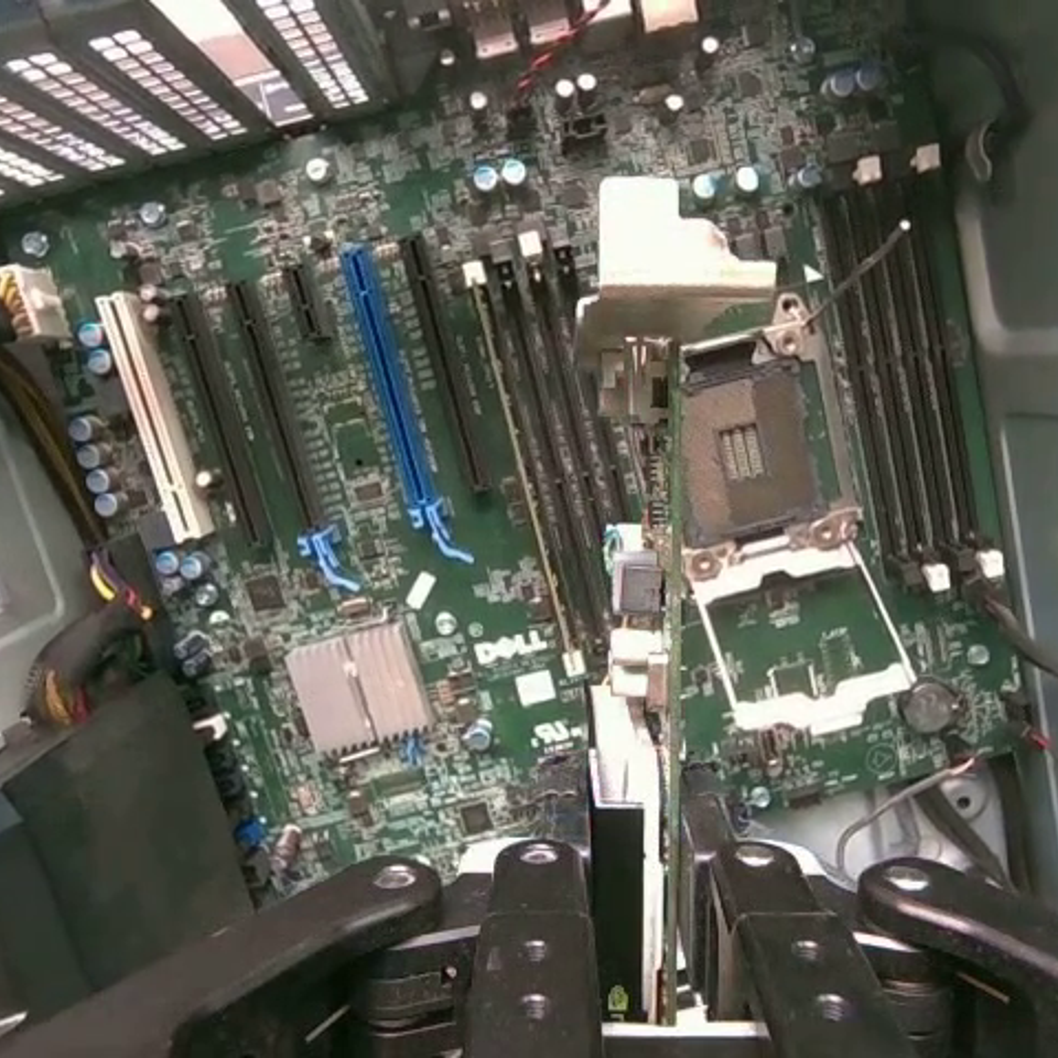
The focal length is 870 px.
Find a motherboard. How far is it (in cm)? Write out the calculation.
Pixel: (395, 512)
Edges: (141, 538), (969, 353)
Apparent size = sqrt((969 - 141)^2 + (538 - 353)^2) = 848 px
True size: about 30.7 cm
Depth = focal length * true size / apparent size = 870 * 30.7 / 848 = 31.5 cm
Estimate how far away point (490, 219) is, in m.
0.299
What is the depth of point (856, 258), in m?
0.307
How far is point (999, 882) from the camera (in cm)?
36.5
